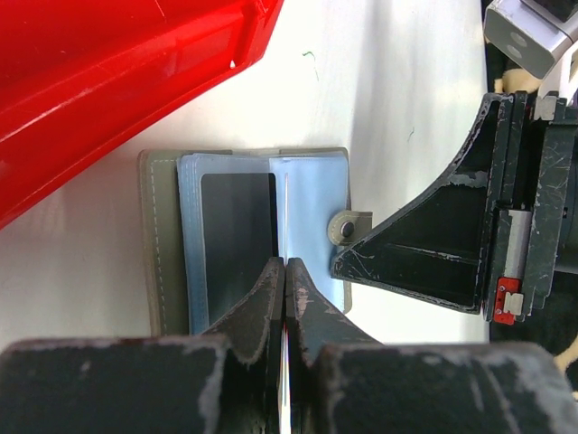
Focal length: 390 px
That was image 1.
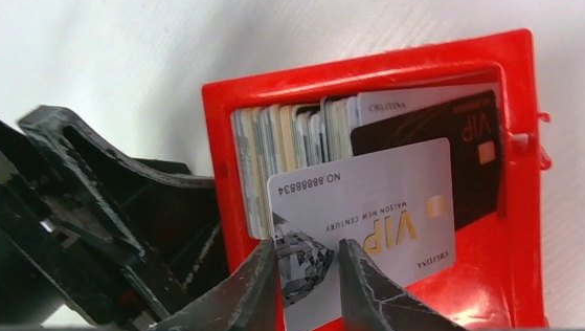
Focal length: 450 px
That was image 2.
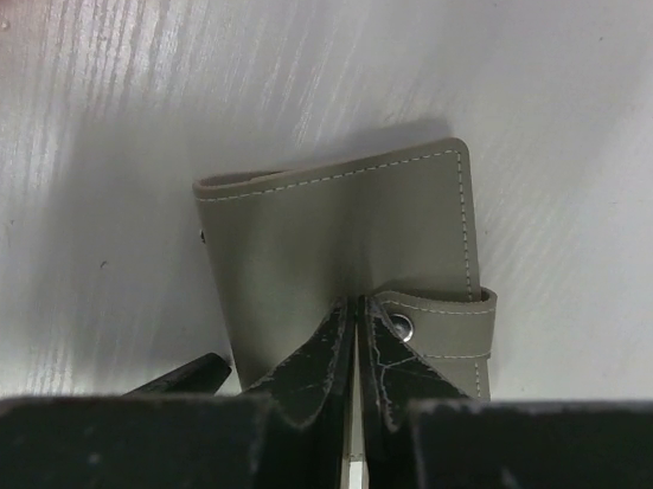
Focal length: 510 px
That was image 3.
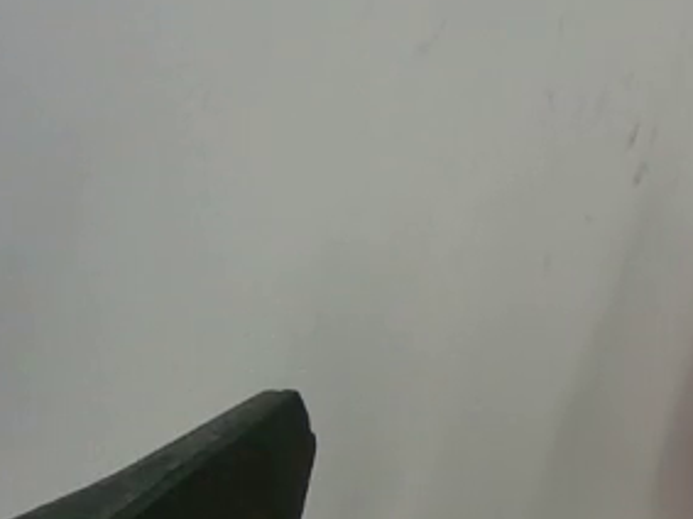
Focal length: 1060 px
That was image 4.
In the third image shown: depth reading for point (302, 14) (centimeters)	13.1
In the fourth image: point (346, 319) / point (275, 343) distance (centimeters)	2.2
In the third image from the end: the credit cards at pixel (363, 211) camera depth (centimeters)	15.5
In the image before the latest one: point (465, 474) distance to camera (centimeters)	3.0
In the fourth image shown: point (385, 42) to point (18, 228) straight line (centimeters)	13.0
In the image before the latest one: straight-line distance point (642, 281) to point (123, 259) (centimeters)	17.0
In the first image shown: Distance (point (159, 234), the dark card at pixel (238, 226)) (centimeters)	3.7
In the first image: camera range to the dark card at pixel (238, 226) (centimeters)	17.0
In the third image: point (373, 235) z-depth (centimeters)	15.5
